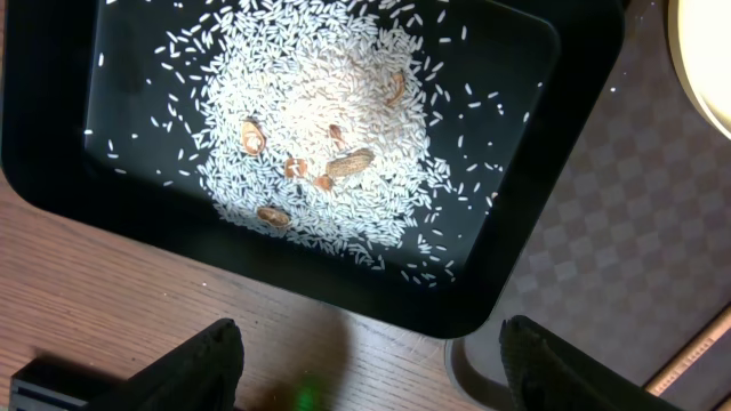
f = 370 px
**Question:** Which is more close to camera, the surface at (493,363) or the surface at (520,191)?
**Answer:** Going with the surface at (520,191).

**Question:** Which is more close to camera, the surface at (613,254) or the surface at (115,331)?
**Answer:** Going with the surface at (613,254).

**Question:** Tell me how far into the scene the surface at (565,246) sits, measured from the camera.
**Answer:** Approximately 22.6 cm.

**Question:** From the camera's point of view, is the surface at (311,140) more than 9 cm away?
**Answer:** Yes

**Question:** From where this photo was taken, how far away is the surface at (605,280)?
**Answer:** Roughly 23.0 cm.

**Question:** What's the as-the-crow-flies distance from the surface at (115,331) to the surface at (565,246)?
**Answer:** roughly 31.4 cm

